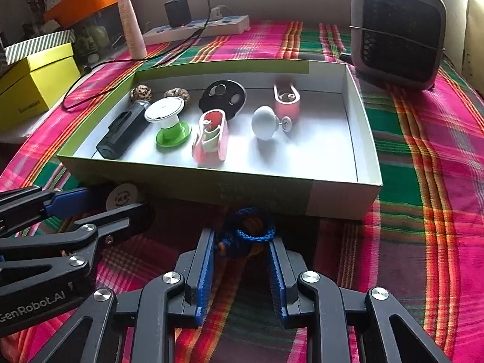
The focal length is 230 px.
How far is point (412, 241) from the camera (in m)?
0.110
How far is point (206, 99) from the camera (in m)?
0.204
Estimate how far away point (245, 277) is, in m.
0.117
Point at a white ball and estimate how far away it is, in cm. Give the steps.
Position in the image: (265, 122)
Opposite edges: (256, 109), (272, 136)
Apparent size = √((272 - 256)² + (136 - 109)²) = 31 px
Real size ≈ 2.3 cm
Depth = focal length × real size / apparent size = 230 × 2.3 / 31 = 17.1 cm
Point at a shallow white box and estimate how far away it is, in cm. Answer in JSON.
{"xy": [321, 168], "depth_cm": 15.4}
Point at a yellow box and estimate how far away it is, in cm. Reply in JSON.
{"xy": [48, 85], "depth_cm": 32.9}
